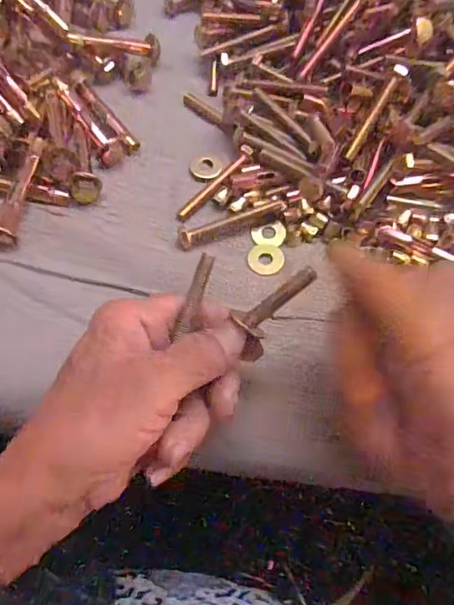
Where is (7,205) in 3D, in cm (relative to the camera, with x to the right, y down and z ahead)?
(-12.6, -5.6, 28.0)

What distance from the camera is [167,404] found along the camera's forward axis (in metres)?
0.20

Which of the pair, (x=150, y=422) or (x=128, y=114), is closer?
(x=150, y=422)

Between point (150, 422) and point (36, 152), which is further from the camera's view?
point (36, 152)

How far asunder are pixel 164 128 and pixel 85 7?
107 mm

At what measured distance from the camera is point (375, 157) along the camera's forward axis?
301 mm

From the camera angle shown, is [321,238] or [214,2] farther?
[214,2]

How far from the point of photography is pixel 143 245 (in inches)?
11.34

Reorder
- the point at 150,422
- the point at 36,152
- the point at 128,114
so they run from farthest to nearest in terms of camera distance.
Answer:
the point at 128,114 → the point at 36,152 → the point at 150,422

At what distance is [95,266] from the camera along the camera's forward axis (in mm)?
285

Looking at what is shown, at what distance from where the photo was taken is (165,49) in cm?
35.8

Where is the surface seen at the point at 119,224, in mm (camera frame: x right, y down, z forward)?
(-65, -47, 293)

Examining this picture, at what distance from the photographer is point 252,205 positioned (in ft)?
0.97

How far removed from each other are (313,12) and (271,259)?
0.558ft

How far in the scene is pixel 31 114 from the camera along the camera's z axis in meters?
0.30

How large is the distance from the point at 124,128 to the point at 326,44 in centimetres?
14.0

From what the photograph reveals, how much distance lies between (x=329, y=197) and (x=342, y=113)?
0.196ft

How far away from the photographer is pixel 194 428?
0.706ft

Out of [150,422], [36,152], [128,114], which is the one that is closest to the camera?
[150,422]

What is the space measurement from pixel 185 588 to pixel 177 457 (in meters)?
0.15

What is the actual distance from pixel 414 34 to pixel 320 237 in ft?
0.43

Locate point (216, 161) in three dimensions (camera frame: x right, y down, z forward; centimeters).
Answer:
(-0.7, -9.0, 31.2)

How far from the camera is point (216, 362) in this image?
0.22 metres
